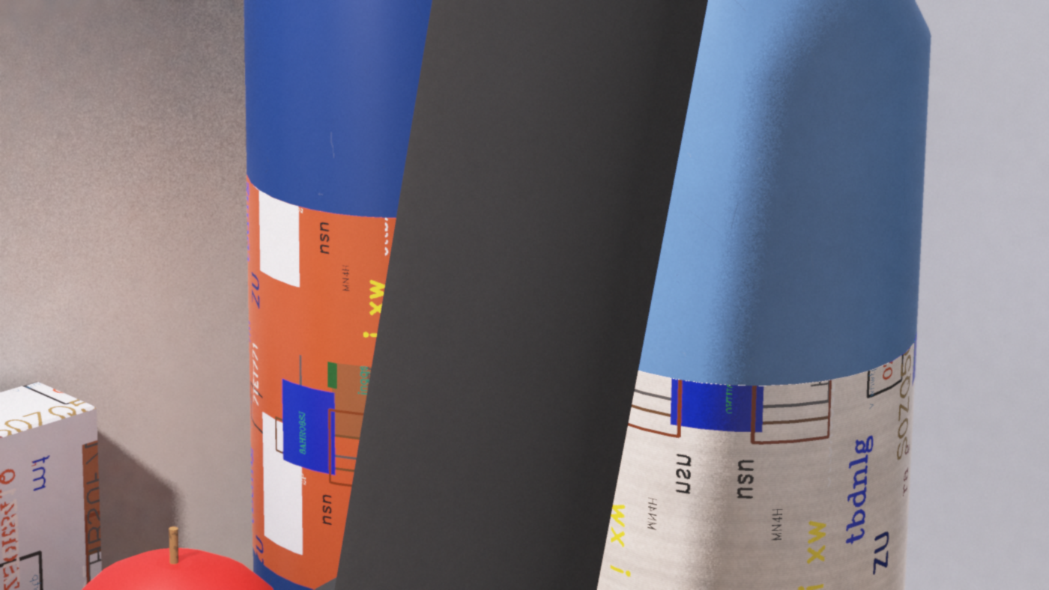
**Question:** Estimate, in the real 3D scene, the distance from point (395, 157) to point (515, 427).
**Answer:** Approximately 10.1 in.

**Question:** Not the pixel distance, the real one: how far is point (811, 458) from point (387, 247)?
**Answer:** Approximately 6.5 in.

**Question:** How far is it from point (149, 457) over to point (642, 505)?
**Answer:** Approximately 9.6 in.

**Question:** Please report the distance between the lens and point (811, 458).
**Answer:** Approximately 35.2 in.

